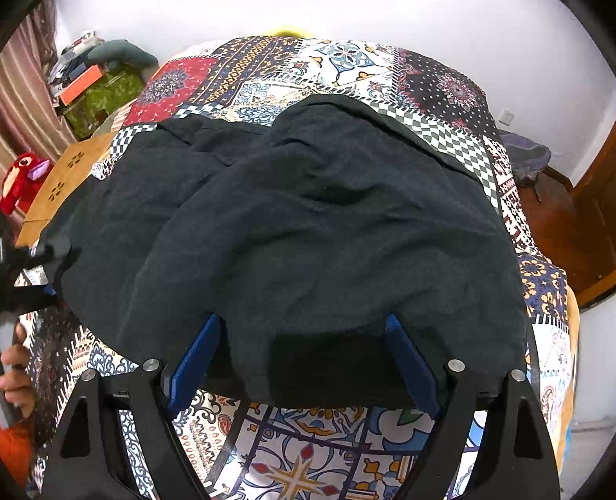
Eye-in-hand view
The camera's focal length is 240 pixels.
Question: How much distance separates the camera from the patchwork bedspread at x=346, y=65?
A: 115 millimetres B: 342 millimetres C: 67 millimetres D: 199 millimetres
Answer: B

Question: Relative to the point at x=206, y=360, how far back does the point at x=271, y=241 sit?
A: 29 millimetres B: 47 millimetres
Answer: A

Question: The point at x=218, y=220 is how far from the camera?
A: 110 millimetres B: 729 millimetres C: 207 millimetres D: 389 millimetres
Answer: A

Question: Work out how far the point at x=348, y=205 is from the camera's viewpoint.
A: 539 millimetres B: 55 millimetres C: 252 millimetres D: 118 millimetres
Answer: D

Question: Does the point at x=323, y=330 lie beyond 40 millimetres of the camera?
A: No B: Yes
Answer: B

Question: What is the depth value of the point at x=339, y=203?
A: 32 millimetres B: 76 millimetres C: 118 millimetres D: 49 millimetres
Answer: C

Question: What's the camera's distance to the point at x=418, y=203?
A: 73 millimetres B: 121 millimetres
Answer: B

